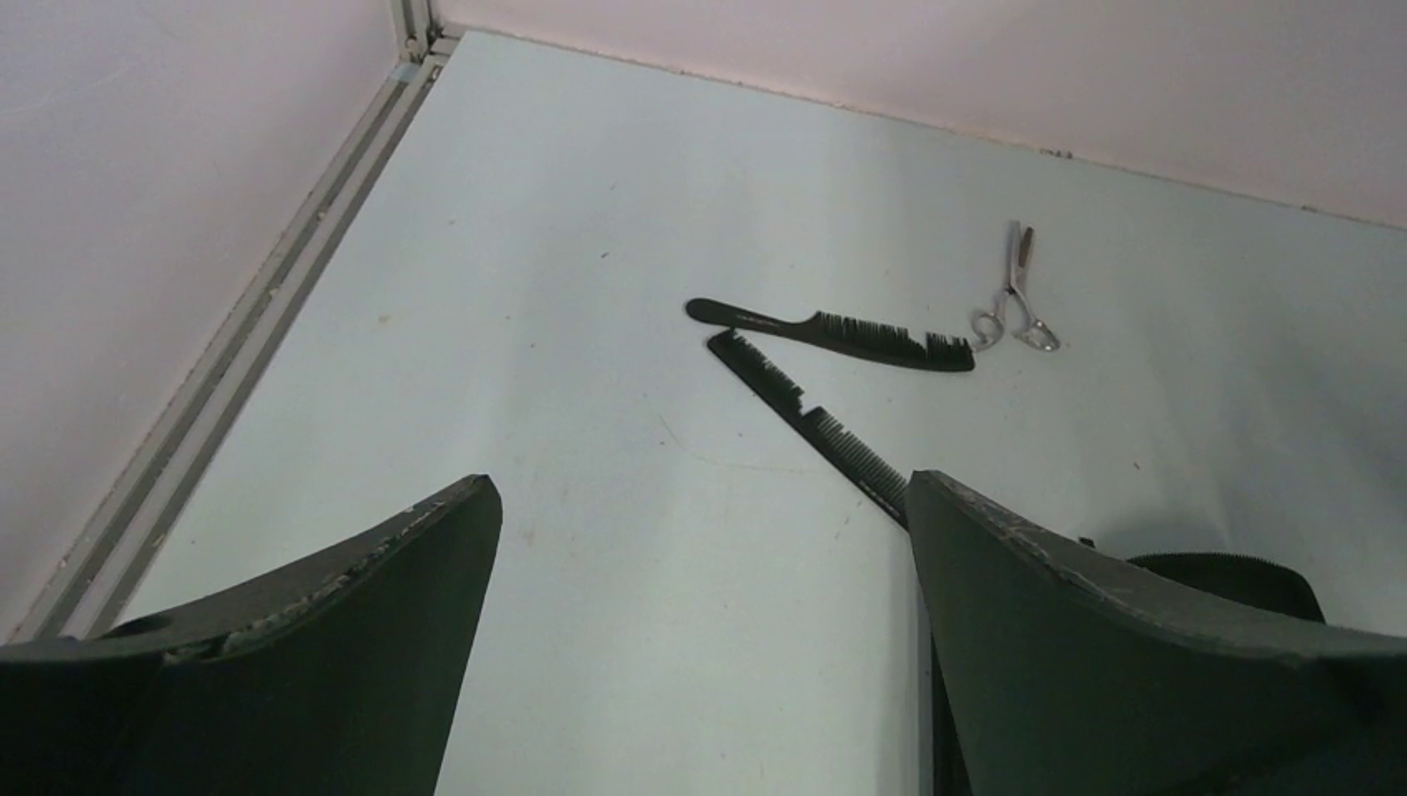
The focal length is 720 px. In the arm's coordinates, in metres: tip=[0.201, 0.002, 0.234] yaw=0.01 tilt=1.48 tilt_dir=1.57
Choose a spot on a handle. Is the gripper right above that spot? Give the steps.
Handle: pixel (715, 314)
Going straight down, the gripper lands at: (634, 718)
Offset right in the image ~ 0.042 m
Offset up in the image ~ 0.260 m
Image right, in the arm's axes = (cos(yaw), sin(yaw)) = (cos(0.01), sin(0.01)) = (1.000, 0.010)
Image up, in the arm's axes = (-sin(yaw), cos(yaw)) = (-0.010, 1.000)
Move = offset right * image right + offset up * image up = 0.042 * (1.000, 0.010) + 0.260 * (-0.010, 1.000) = (0.039, 0.260) m
Target = tip + move = (0.201, 0.002) + (0.039, 0.260) = (0.240, 0.262) m
Length of the move = sqrt(0.039**2 + 0.260**2) = 0.263 m
Lined up (within 0.02 m)? 0.263 >= 0.02, so no
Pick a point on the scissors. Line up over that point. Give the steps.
Scissors: pixel (989, 322)
Going straight down, the gripper lands at: (634, 718)
Offset right in the image ~ 0.251 m
Offset up in the image ~ 0.284 m
Image right, in the arm's axes = (cos(yaw), sin(yaw)) = (cos(0.01), sin(0.01)) = (1.000, 0.010)
Image up, in the arm's axes = (-sin(yaw), cos(yaw)) = (-0.010, 1.000)
Move = offset right * image right + offset up * image up = 0.251 * (1.000, 0.010) + 0.284 * (-0.010, 1.000) = (0.248, 0.287) m
Target = tip + move = (0.201, 0.002) + (0.248, 0.287) = (0.449, 0.289) m
Length of the move = sqrt(0.248**2 + 0.287**2) = 0.379 m
Lined up before the move (within 0.02 m)? 0.379 >= 0.02, so no
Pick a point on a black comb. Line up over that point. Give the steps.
Black comb: pixel (871, 340)
Going straight down, the gripper lands at: (634, 718)
Offset right in the image ~ 0.153 m
Offset up in the image ~ 0.250 m
Image right, in the arm's axes = (cos(yaw), sin(yaw)) = (cos(0.01), sin(0.01)) = (1.000, 0.010)
Image up, in the arm's axes = (-sin(yaw), cos(yaw)) = (-0.010, 1.000)
Move = offset right * image right + offset up * image up = 0.153 * (1.000, 0.010) + 0.250 * (-0.010, 1.000) = (0.150, 0.252) m
Target = tip + move = (0.201, 0.002) + (0.150, 0.252) = (0.351, 0.254) m
Length of the move = sqrt(0.150**2 + 0.252**2) = 0.293 m
Lined up before the move (within 0.02 m)? 0.293 >= 0.02, so no
